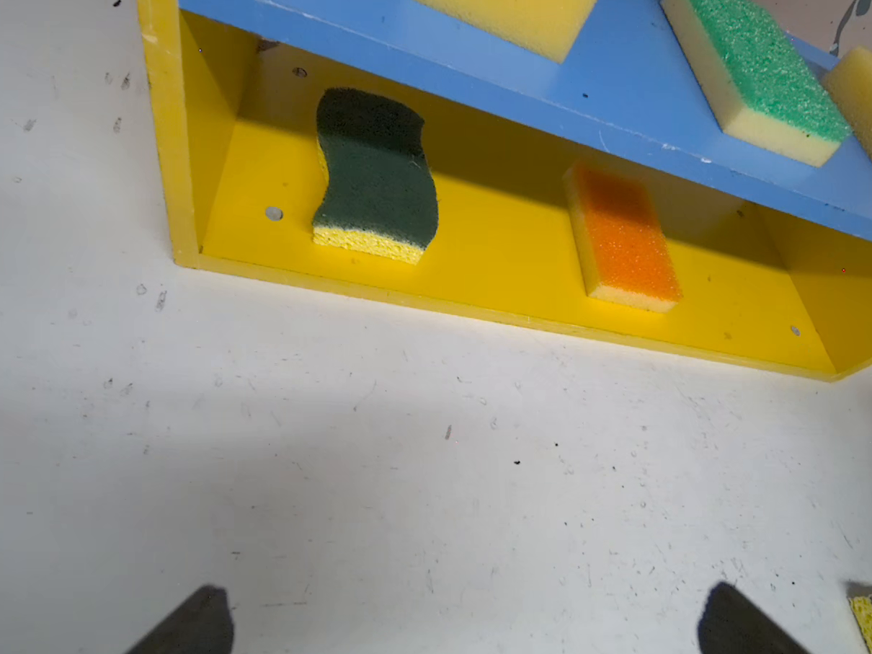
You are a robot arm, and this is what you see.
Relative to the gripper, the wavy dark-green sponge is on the left.
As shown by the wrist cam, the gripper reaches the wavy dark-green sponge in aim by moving up.
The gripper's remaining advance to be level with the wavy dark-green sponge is 10 inches.
